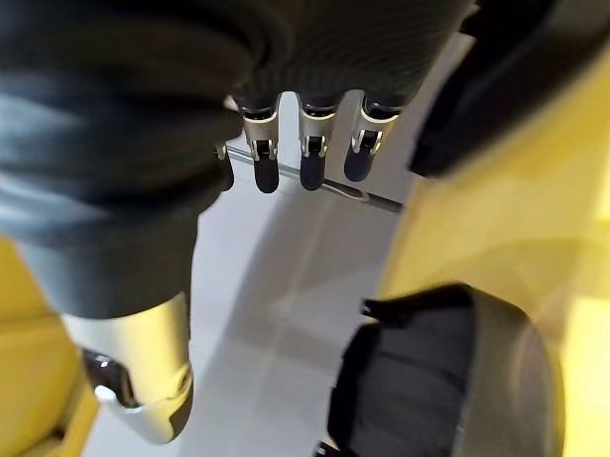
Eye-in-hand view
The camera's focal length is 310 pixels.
**Given the surface at 427,379 and the surface at 70,140, return the one closer to the camera.**
the surface at 70,140

**What distance separates the surface at 571,255 from the camera? Give it in inches.**
~6.5 inches

**As seen in the photo, which lies farther from the camera: the surface at 608,180 or the surface at 588,141?**
the surface at 588,141

**How far away from the viewer does the surface at 598,48 sit? Give it in inches.**
~8.3 inches

**Find the distance between the surface at 547,230 and the camera. Give it in inches.**
~7.6 inches

